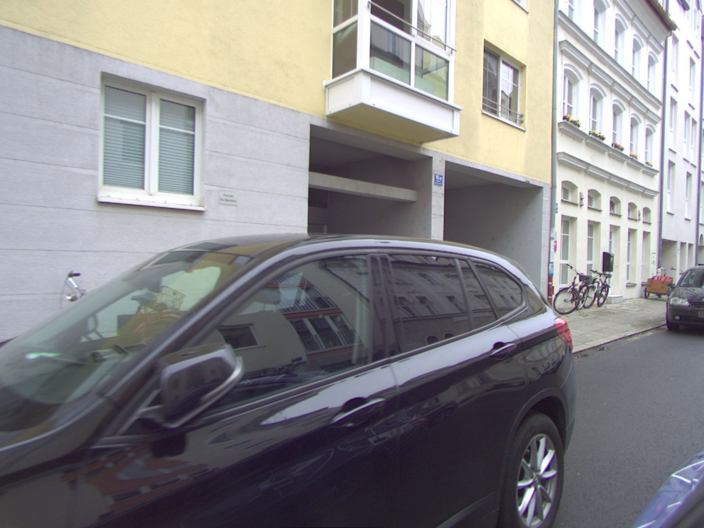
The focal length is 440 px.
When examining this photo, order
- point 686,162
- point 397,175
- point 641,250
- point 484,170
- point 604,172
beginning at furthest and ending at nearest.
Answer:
point 686,162 > point 641,250 > point 604,172 > point 484,170 > point 397,175

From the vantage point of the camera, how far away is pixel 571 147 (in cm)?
1235

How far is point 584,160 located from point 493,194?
9.50ft

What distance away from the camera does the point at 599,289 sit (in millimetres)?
12699

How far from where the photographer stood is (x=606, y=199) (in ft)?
46.4

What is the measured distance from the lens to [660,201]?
18412mm

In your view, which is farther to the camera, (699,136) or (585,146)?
(699,136)

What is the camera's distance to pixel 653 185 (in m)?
17.5

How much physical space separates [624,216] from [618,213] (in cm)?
62

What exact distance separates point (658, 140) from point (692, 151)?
20.3ft

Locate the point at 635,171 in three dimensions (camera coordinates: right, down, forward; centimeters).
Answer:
(1027, -322, 1611)

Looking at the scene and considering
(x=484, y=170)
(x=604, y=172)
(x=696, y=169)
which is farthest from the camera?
(x=696, y=169)

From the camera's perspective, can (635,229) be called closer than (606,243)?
No

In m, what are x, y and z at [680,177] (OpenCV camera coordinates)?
(15.01, -3.81, 20.44)

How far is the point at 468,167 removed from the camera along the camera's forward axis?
30.4 ft

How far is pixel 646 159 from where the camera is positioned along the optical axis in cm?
1693

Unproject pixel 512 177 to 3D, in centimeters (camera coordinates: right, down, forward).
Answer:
(378, -194, 1033)

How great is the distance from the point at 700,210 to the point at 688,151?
335 centimetres

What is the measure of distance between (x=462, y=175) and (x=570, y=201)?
3405 mm

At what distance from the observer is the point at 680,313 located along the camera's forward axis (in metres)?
10.0

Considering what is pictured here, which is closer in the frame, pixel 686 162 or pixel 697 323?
pixel 697 323

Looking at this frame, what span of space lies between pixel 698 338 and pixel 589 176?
5780 millimetres

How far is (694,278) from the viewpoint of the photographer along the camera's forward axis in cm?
1168
